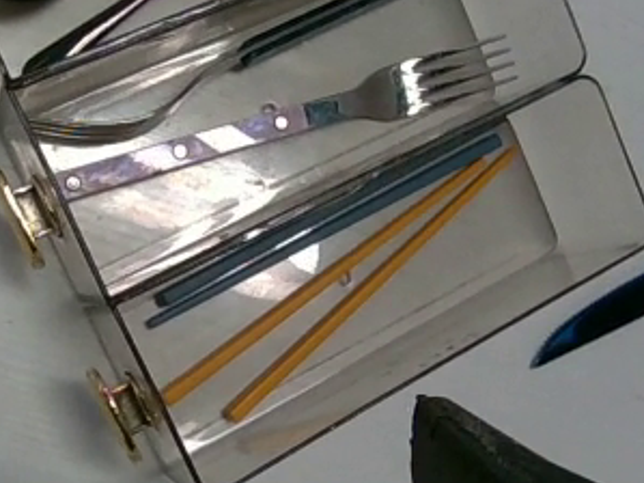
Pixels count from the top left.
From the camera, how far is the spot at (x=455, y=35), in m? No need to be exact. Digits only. 0.42
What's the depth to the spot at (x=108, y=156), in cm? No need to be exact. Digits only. 34
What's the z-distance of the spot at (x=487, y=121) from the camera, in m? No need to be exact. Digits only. 0.42
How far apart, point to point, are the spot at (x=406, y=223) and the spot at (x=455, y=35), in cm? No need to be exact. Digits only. 9
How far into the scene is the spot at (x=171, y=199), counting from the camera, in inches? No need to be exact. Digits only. 14
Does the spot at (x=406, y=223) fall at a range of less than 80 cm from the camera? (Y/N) Y
